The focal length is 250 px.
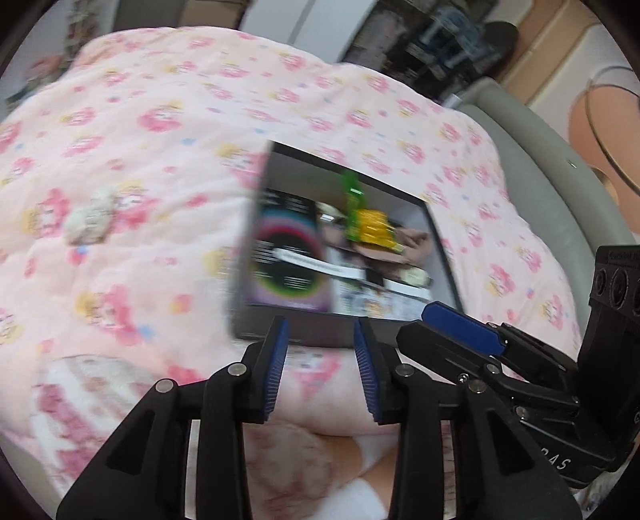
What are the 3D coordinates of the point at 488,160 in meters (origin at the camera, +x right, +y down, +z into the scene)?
(0.684, -0.403, 0.750)

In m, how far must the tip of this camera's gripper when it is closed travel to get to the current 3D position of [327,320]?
0.10

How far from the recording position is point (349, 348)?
32.0 cm

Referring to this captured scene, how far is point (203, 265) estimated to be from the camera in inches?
11.18

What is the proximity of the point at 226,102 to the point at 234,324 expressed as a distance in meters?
0.52

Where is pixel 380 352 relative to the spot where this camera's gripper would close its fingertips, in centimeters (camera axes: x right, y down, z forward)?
(2.6, 0.2, -3.8)

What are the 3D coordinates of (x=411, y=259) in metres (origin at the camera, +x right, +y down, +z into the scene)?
(0.148, -0.004, 0.369)

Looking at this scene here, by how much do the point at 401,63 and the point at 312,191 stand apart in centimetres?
191.9

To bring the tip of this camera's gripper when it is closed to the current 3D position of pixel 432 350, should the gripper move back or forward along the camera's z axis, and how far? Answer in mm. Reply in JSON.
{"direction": "back", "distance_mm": 23}

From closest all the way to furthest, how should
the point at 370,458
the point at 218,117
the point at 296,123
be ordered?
the point at 370,458, the point at 218,117, the point at 296,123

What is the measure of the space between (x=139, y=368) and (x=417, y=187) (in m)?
0.71

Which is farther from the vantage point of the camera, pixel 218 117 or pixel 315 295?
pixel 218 117

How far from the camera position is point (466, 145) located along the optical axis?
0.73m

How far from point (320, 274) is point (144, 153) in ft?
1.19

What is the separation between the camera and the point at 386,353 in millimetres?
92

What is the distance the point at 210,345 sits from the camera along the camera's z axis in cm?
24.3

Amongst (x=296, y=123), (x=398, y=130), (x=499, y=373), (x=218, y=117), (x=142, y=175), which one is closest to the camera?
(x=499, y=373)

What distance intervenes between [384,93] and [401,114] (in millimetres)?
107

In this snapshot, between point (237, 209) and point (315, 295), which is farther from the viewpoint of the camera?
point (237, 209)

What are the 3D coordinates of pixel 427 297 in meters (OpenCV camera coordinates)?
(0.172, 0.056, 0.355)

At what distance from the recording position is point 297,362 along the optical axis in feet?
0.93

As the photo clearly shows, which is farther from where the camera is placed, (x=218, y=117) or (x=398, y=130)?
(x=398, y=130)

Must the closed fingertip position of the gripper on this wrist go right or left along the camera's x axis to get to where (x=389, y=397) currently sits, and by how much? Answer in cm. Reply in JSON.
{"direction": "right", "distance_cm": 2.4}

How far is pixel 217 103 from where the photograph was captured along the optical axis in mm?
448

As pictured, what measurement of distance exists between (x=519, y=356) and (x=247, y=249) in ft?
0.91

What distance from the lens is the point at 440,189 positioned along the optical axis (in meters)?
0.64

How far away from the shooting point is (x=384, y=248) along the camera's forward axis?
0.35m
